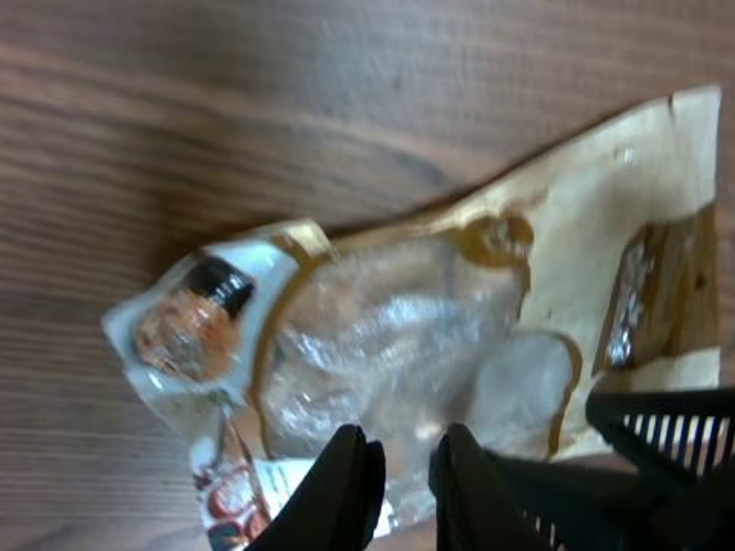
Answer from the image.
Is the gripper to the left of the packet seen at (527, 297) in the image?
Yes.

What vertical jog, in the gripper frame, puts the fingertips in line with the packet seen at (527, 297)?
21 millimeters down.

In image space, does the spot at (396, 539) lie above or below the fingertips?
Below.

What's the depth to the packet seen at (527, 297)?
196 millimeters.

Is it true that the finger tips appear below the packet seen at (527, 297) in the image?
Yes.

